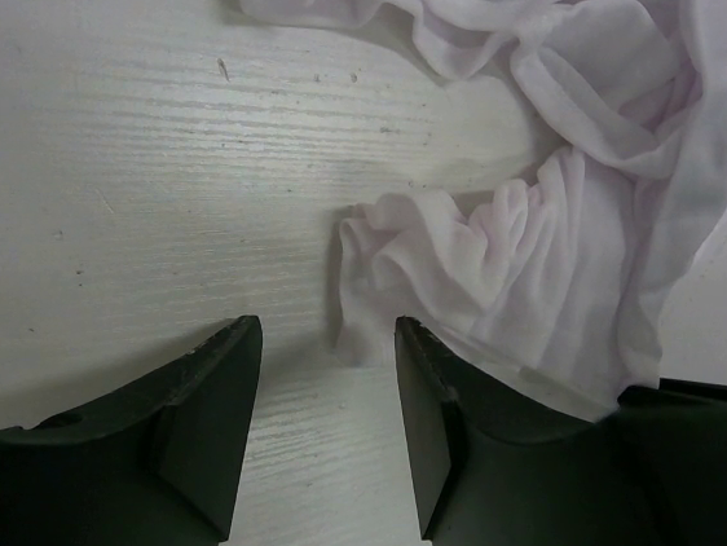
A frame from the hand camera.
7 cm — is pixel (35,393) closer than that to the camera? No
30 cm — is pixel (239,501) closer than that to the camera? Yes
5 cm — is pixel (423,387) closer than that to the camera? No
42 cm — is pixel (392,76) closer than that to the camera? Yes
